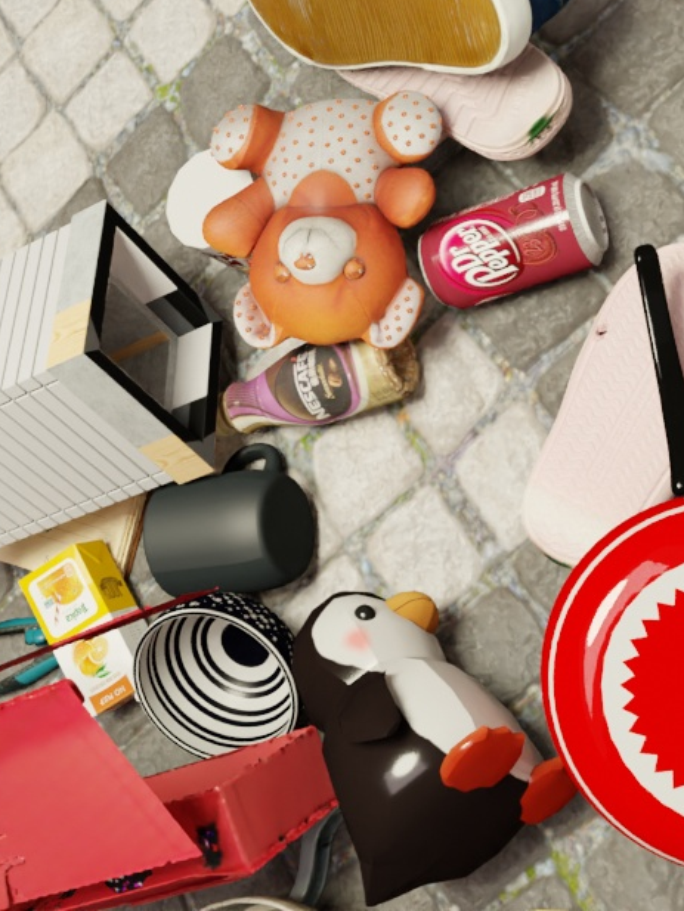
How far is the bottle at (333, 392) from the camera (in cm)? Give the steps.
Endpoints: (223, 394), (421, 374)
Actual size ~ 14.2 cm
Size in pixels = sqrt((421 - 223)**2 + (394 - 374)**2) = 199 px
Focal length ~ 1360 px
Distance from the camera = focal length * actual size / size in pixels = 1360 * 14.2 / 199 = 97.0 cm
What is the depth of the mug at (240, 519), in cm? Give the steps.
Endpoints: (143, 522), (317, 522)
Actual size ~ 12.3 cm
Size in pixels = 317 - 143 = 174 px
Distance from the camera = focal length * actual size / size in pixels = 1360 * 12.3 / 174 = 96.1 cm
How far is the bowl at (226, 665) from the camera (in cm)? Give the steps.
Endpoints: (216, 592), (216, 756)
Actual size ~ 11.3 cm
Size in pixels = 756 - 592 = 164 px
Distance from the camera = focal length * actual size / size in pixels = 1360 * 11.3 / 164 = 93.7 cm
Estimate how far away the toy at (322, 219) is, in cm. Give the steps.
Endpoints: (324, 100), (324, 344)
Actual size ~ 16.2 cm
Size in pixels = 344 - 100 = 244 px
Distance from the camera = focal length * actual size / size in pixels = 1360 * 16.2 / 244 = 90.3 cm
